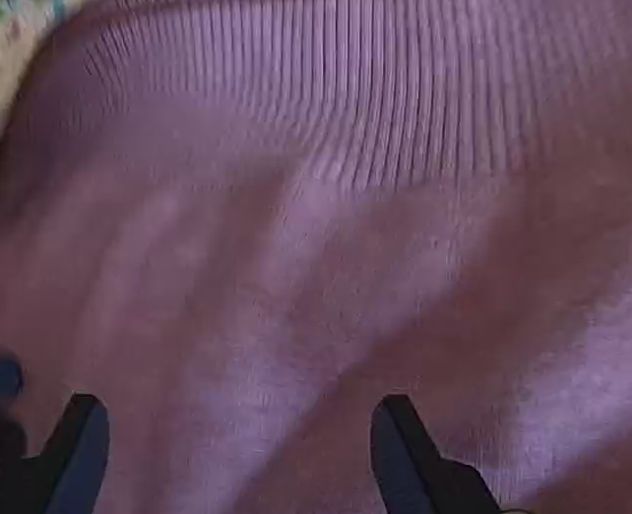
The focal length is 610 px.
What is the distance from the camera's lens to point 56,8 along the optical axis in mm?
354

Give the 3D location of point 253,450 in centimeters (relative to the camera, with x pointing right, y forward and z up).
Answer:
(-1.6, 16.1, -5.3)

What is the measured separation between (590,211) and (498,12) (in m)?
0.076

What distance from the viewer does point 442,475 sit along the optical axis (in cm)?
9.1

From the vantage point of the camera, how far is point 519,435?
0.417ft

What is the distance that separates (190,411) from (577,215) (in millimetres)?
120

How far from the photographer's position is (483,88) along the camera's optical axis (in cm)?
17.1

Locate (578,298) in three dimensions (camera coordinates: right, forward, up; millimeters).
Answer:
(60, 130, -9)

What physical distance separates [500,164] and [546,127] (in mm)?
17

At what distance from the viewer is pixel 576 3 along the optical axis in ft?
0.538

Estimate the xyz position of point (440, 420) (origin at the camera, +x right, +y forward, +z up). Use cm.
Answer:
(3.0, 13.8, -3.8)

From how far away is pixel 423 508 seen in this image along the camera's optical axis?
0.087 m

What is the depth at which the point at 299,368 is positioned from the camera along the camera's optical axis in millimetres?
164

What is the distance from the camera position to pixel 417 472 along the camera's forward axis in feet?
0.301

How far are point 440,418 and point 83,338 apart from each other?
0.443 feet

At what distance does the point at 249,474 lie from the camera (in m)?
0.158
